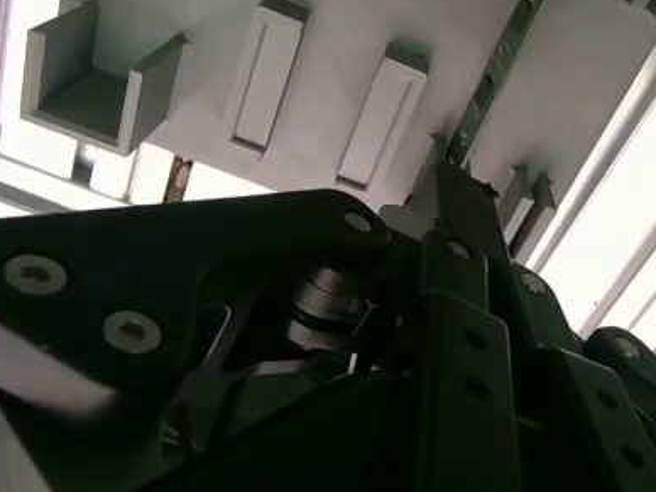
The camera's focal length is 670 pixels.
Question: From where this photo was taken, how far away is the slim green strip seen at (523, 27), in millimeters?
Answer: 225

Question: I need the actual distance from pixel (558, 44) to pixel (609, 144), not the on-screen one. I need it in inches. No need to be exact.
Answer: 2

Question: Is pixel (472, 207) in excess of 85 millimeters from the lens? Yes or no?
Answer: yes

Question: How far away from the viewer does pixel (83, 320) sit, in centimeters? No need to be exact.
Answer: 8

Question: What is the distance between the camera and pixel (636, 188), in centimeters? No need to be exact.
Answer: 27

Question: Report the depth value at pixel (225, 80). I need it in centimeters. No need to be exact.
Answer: 26

